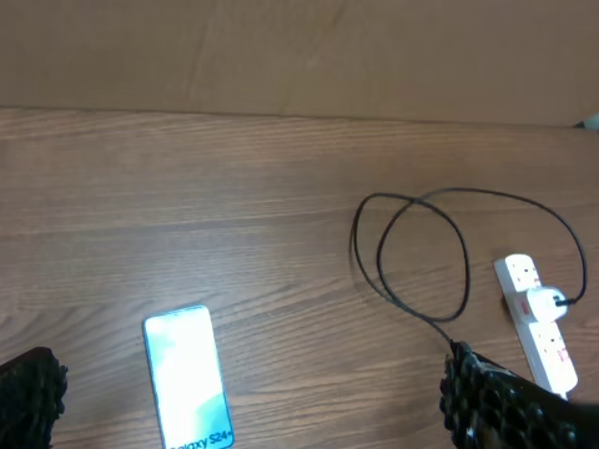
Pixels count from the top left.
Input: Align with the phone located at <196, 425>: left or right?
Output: left
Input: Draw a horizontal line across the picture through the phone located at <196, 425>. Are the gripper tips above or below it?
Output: above
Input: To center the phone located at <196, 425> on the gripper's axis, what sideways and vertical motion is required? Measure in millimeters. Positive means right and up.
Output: -66, -318
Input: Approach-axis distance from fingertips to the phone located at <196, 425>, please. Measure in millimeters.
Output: 228
